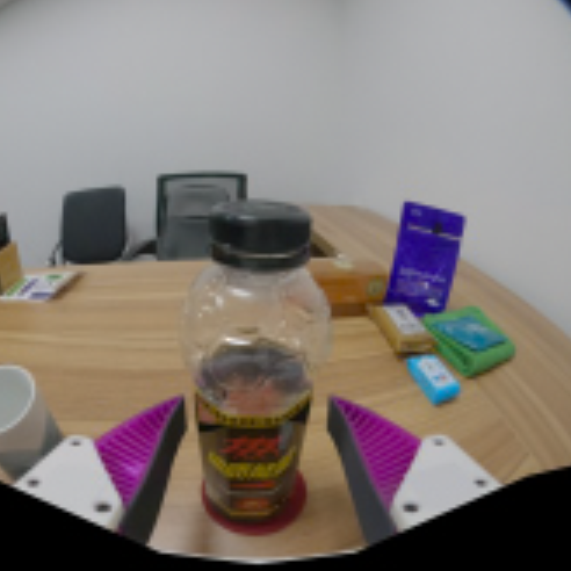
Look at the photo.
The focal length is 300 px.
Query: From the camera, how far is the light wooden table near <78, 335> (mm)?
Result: Around 378 mm
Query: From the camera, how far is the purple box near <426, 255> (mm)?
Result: Around 506 mm
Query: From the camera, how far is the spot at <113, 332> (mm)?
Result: Around 401 mm
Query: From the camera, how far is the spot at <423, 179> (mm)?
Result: Around 1090 mm
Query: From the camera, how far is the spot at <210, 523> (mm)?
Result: Around 181 mm
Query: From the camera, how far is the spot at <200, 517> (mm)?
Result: Around 185 mm
